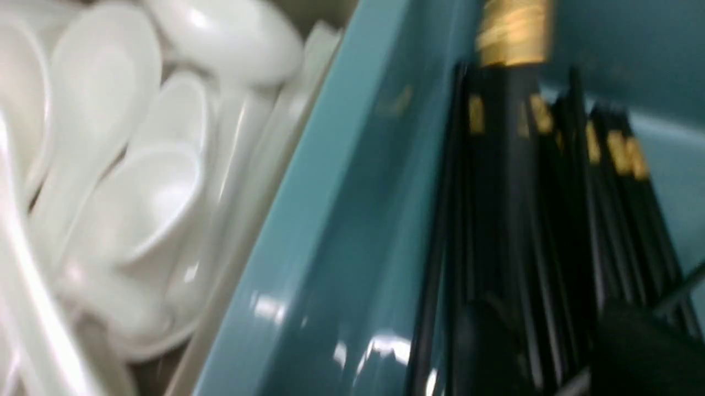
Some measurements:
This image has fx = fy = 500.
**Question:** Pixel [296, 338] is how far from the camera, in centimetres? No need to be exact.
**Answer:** I'd say 13 centimetres.

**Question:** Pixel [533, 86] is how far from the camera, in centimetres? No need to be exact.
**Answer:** I'd say 24 centimetres.

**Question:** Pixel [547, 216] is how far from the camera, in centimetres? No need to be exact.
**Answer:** I'd say 21 centimetres.

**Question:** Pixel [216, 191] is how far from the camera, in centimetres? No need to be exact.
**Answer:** I'd say 17 centimetres.

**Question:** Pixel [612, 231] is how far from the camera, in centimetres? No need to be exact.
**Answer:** I'd say 21 centimetres.

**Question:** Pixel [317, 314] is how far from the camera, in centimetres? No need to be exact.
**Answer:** I'd say 14 centimetres.

